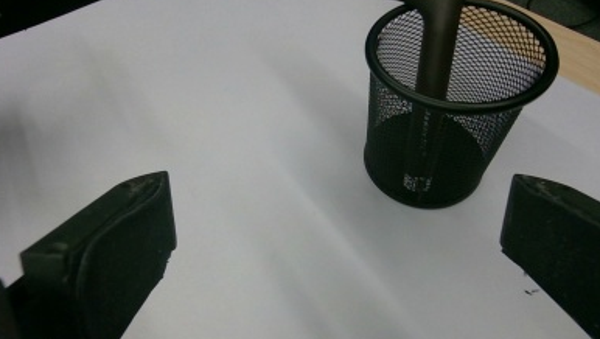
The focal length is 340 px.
depth at the point at 468,178 ... 20 centimeters
the point at 364,308 / the point at 468,157 distance ... 10 centimeters
the point at 468,157 depth estimate ... 18 centimeters
range to the point at 412,159 ... 19 centimeters
viewer distance to the point at 364,308 ... 19 centimeters
the point at 3,83 distance from lens ... 35 centimeters
the point at 367,318 depth estimate ... 19 centimeters
